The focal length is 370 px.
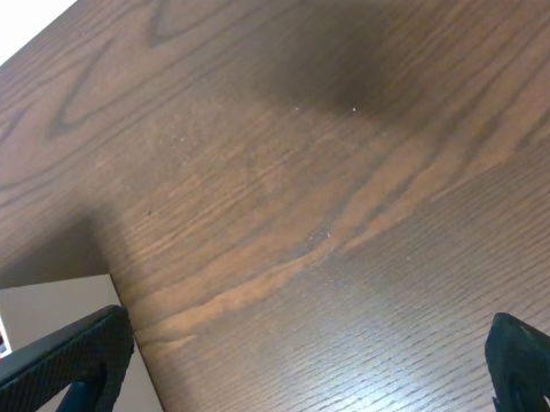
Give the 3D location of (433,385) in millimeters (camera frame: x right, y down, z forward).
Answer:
(110, 124, 249)

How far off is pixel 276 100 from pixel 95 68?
7.60 inches

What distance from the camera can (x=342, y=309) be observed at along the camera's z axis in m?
0.274

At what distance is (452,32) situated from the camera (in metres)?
0.262

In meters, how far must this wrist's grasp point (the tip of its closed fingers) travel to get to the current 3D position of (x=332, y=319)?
0.192

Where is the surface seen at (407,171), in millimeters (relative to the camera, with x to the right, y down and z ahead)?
(97, -26, 266)

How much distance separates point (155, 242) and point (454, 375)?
10.15 inches

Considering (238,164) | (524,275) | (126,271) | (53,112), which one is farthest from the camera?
(53,112)

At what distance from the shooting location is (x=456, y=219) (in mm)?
251

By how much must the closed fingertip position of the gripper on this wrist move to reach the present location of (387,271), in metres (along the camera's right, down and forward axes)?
(0.075, 0.013, 0.170)

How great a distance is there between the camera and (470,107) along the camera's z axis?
25.4 cm

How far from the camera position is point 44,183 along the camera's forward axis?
0.382 m

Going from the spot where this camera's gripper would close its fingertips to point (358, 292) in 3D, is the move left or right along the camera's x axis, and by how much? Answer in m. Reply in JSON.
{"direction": "right", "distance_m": 0.054}

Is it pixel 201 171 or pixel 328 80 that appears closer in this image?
pixel 328 80

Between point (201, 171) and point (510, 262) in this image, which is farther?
point (201, 171)

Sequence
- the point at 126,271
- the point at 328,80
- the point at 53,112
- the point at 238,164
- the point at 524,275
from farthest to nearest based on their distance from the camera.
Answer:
the point at 53,112
the point at 126,271
the point at 238,164
the point at 328,80
the point at 524,275

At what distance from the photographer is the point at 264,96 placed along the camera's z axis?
0.309m

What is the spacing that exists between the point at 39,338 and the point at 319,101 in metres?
0.261

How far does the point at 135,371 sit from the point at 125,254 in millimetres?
99

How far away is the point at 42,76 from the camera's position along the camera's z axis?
39.5cm

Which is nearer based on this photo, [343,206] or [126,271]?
[343,206]

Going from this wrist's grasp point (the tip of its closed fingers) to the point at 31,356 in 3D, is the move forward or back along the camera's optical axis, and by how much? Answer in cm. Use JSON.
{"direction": "back", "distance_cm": 2.5}

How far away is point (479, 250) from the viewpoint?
9.65 inches

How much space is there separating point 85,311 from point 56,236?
0.104 meters

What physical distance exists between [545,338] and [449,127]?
0.215 metres

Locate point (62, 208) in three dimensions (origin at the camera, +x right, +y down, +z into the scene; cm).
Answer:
(-20.3, 0.3, 37.2)

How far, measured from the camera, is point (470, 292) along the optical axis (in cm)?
24.5
